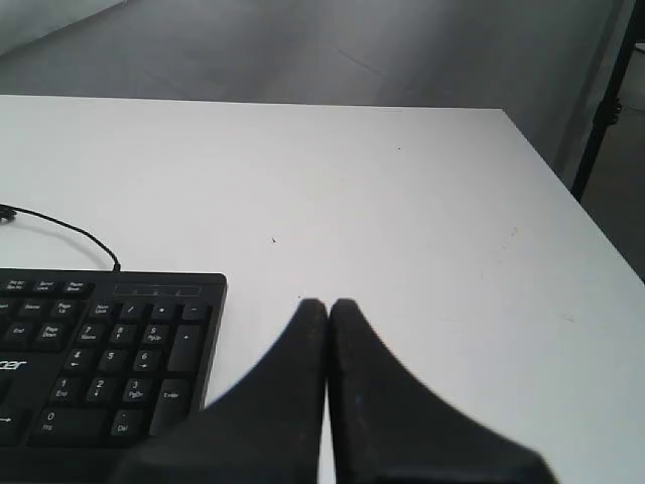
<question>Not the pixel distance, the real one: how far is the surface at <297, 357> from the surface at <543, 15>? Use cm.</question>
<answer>91.6 centimetres</answer>
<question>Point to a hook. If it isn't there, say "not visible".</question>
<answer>not visible</answer>
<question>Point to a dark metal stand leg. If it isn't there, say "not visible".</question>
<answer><605, 101></answer>
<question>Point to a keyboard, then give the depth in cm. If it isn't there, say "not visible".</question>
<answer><102, 353>, 29.5 centimetres</answer>
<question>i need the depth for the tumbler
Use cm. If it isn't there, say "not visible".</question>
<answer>not visible</answer>
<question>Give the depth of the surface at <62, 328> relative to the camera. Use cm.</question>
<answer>30.7 centimetres</answer>
